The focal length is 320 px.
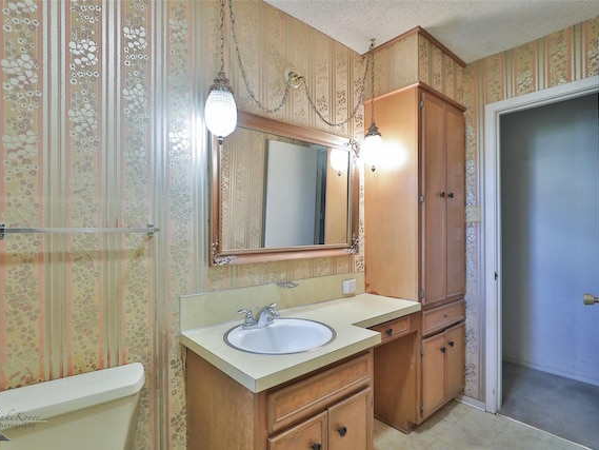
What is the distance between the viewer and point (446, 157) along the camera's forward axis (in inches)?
87.9

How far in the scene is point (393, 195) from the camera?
2.10m

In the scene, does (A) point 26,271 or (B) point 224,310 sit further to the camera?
(B) point 224,310

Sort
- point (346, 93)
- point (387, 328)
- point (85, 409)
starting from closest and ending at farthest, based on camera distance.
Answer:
point (85, 409) < point (387, 328) < point (346, 93)

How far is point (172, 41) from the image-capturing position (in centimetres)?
141

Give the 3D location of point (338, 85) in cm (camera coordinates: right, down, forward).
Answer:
(26, -93, 212)

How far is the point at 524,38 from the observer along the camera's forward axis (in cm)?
213

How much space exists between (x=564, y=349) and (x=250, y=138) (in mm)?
3276

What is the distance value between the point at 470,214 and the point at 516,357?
5.83 ft

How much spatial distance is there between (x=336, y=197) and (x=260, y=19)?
3.58ft

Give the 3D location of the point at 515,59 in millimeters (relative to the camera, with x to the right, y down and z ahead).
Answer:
(1509, -1157, 2238)

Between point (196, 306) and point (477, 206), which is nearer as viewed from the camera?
point (196, 306)

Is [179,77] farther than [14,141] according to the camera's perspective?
Yes

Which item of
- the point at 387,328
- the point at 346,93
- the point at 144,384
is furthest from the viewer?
the point at 346,93

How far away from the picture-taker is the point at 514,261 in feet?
10.4

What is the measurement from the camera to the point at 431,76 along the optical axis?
2148mm

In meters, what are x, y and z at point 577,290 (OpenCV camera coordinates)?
(2.42, 0.57, 2.79)

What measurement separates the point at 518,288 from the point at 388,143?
217cm

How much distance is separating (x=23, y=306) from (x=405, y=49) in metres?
2.38

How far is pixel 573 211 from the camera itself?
282 centimetres

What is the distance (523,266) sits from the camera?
3101 millimetres

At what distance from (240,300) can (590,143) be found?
10.5 ft

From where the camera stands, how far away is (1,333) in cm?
105
